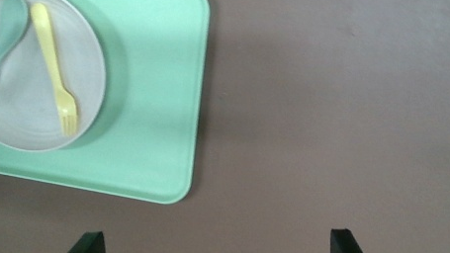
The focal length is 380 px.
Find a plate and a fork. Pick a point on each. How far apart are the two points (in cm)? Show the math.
Plate: pixel (20, 120), depth ≈ 48.3 cm
Fork: pixel (64, 100), depth ≈ 46.1 cm
Difference across the image ≈ 7.2 cm
Depth difference = 48.3 − 46.1 = 2.2 cm
Distance = √(difference across the image² + depth difference²) = √(7.2² + 2.2²) = 7.5 cm
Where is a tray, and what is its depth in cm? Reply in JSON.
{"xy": [147, 21], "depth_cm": 44.2}
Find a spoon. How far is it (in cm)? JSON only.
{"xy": [14, 11], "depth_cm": 44.2}
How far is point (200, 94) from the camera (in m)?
0.450
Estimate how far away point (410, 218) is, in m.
0.444
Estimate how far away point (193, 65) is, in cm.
44.4
